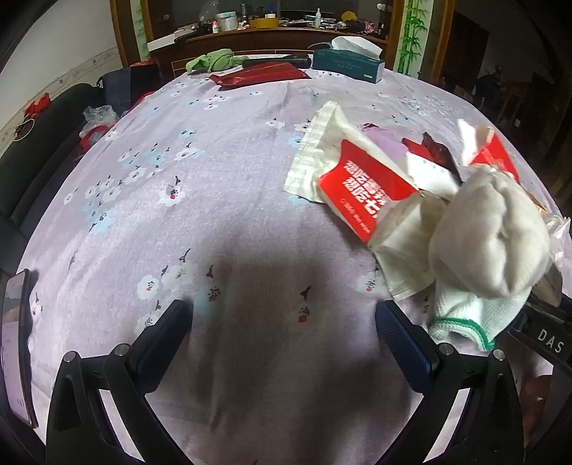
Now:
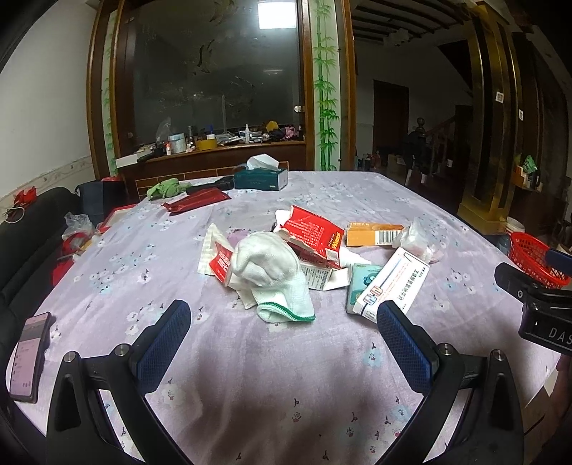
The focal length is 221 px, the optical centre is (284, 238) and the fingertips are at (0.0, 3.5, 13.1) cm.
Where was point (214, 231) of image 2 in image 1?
[341, 119]
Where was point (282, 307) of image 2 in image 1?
[481, 331]
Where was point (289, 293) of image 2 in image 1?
[499, 309]
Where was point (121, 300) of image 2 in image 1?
[127, 246]
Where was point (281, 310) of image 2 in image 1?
[478, 336]
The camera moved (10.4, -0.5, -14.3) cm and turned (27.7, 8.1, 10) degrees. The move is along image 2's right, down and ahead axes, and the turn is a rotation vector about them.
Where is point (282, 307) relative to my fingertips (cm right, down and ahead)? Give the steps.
Match in image 1: (481, 331)
Lens distortion: too large to triangulate
Depth ≈ 20.2 cm
Right of the camera ≈ -0.2 cm
Down from the camera ≈ 6.6 cm
From the fingertips = (right, down, depth) - fingertips = (-0.2, 6.6, 20.2) - (0.0, 3.5, 13.1) = (-0.2, 3.1, 7.1) cm
Between the fingers? no
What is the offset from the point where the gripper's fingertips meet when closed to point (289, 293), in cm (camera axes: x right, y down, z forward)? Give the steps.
Match in image 1: (499, 309)
Lens distortion: too large to triangulate
Depth ≈ 20.3 cm
Right of the camera ≈ 0.4 cm
Down from the camera ≈ 5.2 cm
From the fingertips = (right, down, depth) - fingertips = (0.4, 5.2, 20.3) - (0.0, 3.5, 13.1) = (0.4, 1.7, 7.2) cm
Between the fingers? no
